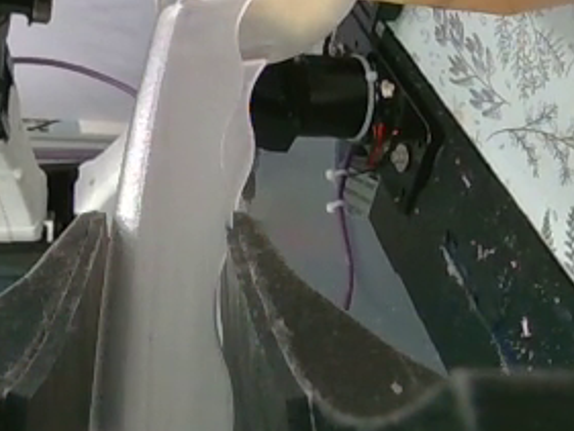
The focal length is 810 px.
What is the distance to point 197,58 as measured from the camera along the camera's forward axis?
0.158 metres

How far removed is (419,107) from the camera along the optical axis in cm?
54.5

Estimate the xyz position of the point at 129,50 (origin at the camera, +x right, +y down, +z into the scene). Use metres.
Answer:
(-0.177, -0.186, 0.877)

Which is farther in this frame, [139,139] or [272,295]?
[139,139]

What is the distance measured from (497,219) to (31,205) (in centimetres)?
38.1

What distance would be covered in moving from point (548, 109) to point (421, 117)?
13.3 cm

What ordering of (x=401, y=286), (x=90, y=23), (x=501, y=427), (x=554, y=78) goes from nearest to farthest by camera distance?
1. (x=501, y=427)
2. (x=554, y=78)
3. (x=401, y=286)
4. (x=90, y=23)

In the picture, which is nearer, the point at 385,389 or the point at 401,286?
the point at 385,389

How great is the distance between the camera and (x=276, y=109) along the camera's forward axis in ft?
1.824

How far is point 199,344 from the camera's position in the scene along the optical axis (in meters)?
0.131

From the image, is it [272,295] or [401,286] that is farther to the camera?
[401,286]

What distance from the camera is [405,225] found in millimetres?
571

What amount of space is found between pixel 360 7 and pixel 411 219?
0.183 m

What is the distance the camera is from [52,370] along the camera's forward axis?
0.258ft

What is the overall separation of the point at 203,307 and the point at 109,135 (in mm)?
802

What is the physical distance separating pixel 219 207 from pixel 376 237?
0.480 m

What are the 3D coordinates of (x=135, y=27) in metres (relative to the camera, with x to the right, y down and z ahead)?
(-0.167, -0.208, 0.861)

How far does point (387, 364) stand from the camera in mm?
82

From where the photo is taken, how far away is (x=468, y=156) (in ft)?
1.619

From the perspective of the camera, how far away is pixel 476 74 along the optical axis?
1.562 feet

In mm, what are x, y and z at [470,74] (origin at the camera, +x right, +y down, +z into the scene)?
(107, -84, 484)

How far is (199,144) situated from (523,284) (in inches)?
12.81

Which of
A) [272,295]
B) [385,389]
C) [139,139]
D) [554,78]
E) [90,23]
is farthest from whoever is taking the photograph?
[90,23]
